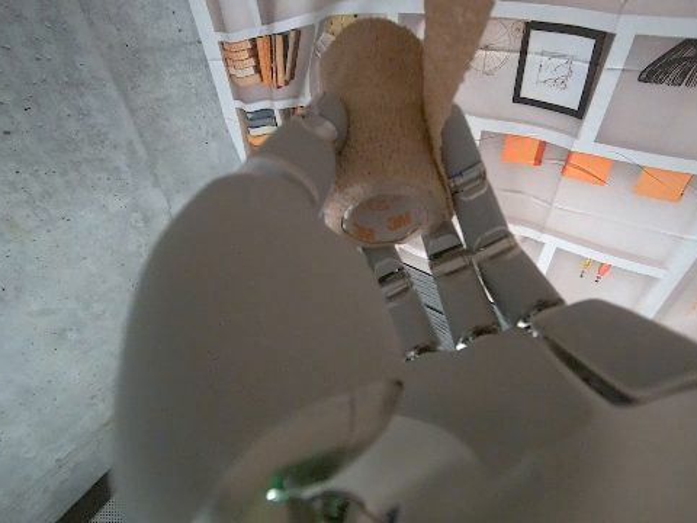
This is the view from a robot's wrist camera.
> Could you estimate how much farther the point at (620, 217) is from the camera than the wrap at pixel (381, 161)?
About 36.2 cm.
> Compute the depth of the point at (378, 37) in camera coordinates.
About 13.5 cm.
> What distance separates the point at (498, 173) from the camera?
About 55.6 cm.
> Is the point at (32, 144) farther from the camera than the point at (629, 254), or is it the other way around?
The point at (32, 144).
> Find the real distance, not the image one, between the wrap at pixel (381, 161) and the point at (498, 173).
About 52.2 cm.
